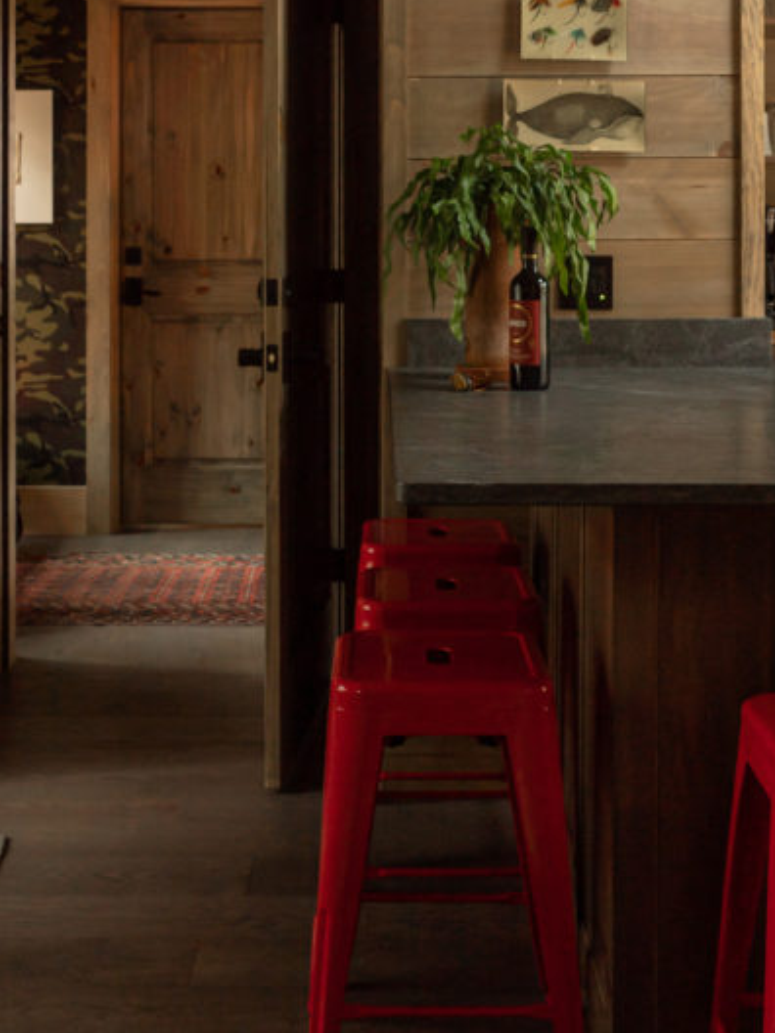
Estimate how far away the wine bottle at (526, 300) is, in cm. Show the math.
Edge pixels: (529, 230), (528, 391)
True size ≈ 29.0 cm
Size in pixels = √((529 - 528)² + (391 - 230)²) = 161 px
Focal length ≈ 1680 px
Depth = focal length · true size / size in pixels = 1680 · 29.0 / 161 = 302.6 cm
